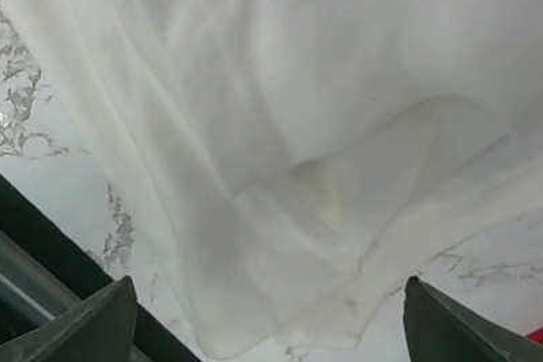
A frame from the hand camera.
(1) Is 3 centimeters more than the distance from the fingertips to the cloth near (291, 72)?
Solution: Nope.
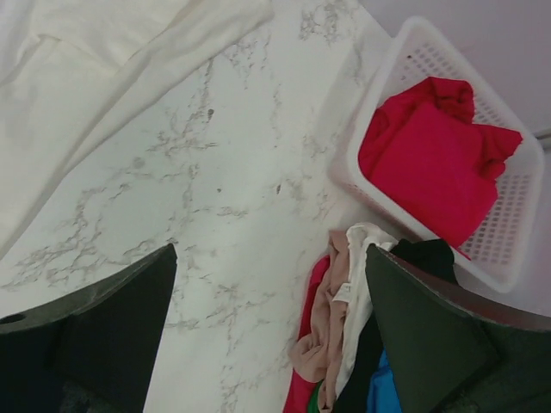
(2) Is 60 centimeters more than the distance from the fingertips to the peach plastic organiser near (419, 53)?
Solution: Yep.
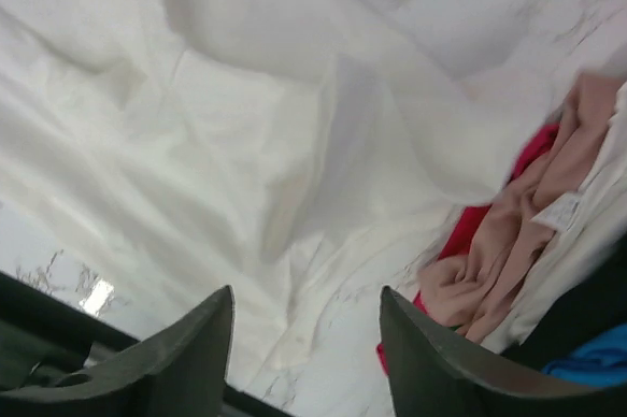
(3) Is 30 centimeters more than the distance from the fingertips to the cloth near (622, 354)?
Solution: Yep.
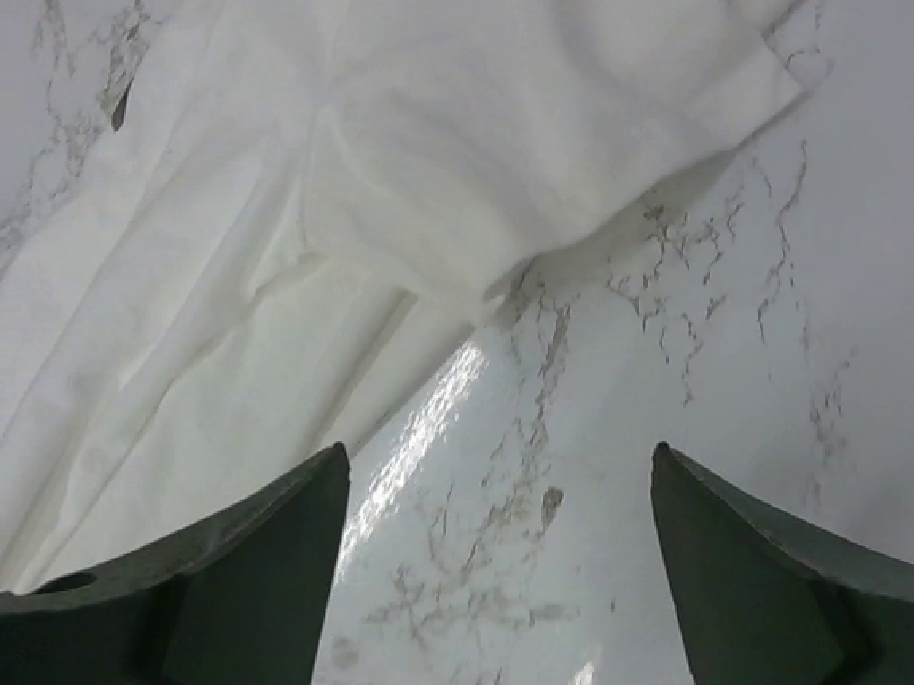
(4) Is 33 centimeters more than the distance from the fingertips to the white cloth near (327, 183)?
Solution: Yep.
